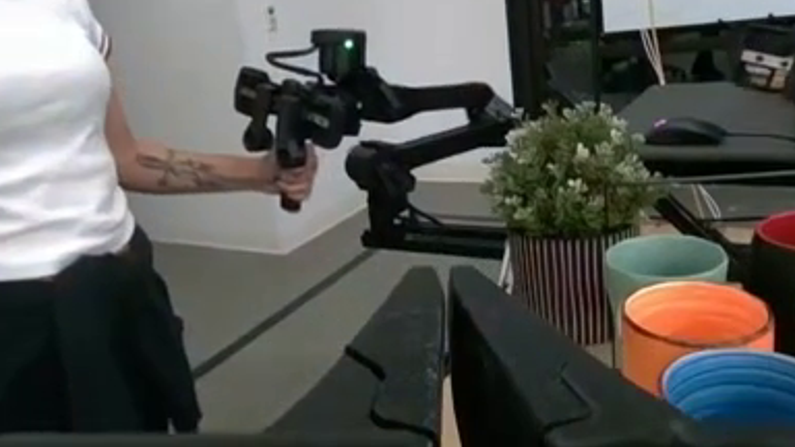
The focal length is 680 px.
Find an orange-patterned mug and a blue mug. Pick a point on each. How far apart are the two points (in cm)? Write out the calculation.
Orange-patterned mug: pixel (686, 315), depth: about 42.0 cm
Blue mug: pixel (731, 385), depth: about 36.1 cm
Offset across the image: about 2.6 cm
Depth offset = 42.0 - 36.1 = 5.9 cm
Distance = sqrt(offset across the image^2 + depth offset^2) = sqrt(2.6^2 + 5.9^2) = 6.4 cm
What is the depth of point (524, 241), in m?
0.674
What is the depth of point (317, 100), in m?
0.847
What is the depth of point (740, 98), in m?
1.302
